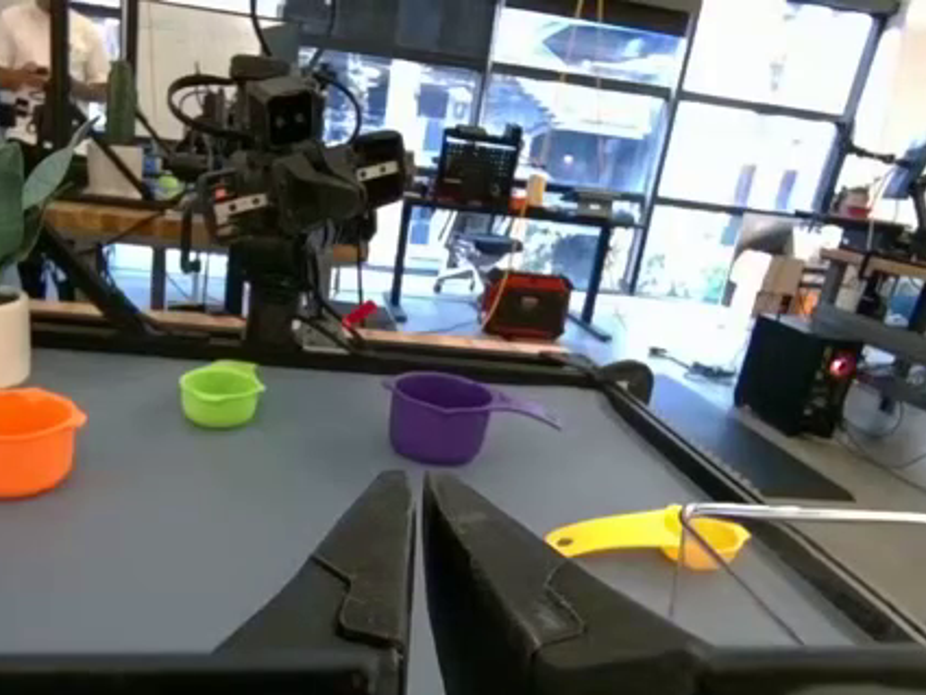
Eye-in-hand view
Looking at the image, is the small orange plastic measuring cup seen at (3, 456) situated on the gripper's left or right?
left
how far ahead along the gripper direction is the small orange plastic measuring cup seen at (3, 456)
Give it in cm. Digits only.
28.0
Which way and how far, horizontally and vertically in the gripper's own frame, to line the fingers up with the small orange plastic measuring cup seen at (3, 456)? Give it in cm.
left by 22.2; down by 12.7
